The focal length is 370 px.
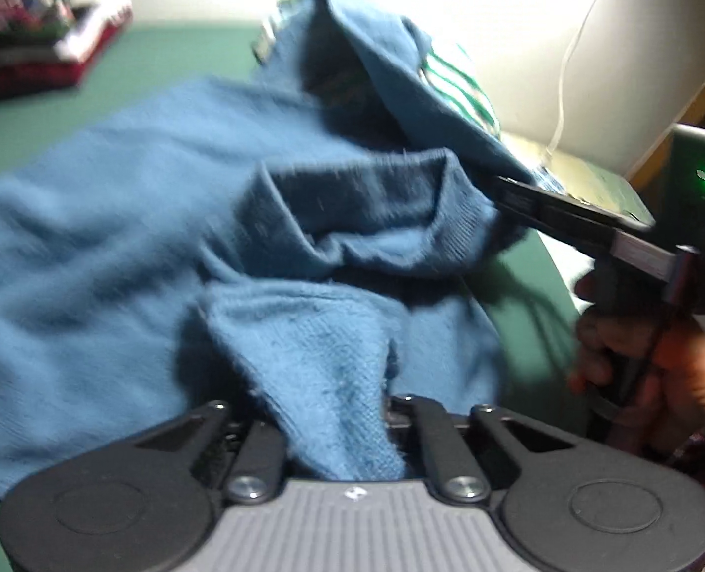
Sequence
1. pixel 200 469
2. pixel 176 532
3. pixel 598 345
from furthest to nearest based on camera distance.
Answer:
pixel 598 345, pixel 200 469, pixel 176 532

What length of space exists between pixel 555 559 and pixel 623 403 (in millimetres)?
181

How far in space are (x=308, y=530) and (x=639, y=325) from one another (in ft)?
0.620

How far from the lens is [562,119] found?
75.7 cm

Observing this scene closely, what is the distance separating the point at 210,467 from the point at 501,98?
0.863 meters

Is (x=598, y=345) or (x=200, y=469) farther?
(x=598, y=345)

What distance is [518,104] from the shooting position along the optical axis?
72.4 centimetres

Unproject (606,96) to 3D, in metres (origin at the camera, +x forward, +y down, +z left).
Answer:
(0.718, -0.512, -0.678)

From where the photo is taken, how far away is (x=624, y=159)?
93.9cm

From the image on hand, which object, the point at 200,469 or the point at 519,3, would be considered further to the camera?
the point at 519,3

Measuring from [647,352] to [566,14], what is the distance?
0.777 m

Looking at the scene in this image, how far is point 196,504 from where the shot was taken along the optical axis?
5.1cm

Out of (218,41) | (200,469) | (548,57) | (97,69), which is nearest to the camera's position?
(200,469)

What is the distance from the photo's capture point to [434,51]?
0.404 m

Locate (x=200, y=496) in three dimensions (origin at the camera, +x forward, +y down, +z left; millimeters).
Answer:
(53, 37, 27)

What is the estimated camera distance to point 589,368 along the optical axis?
18.4cm

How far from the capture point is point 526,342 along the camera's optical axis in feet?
0.918

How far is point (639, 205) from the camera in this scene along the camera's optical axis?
892 mm

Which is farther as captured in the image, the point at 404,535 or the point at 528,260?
the point at 528,260

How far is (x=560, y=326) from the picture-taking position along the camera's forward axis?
0.302 metres

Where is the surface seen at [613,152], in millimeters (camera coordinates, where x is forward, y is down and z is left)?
(902, -430, -829)

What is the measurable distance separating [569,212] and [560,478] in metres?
0.160

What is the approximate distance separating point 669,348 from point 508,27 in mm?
703
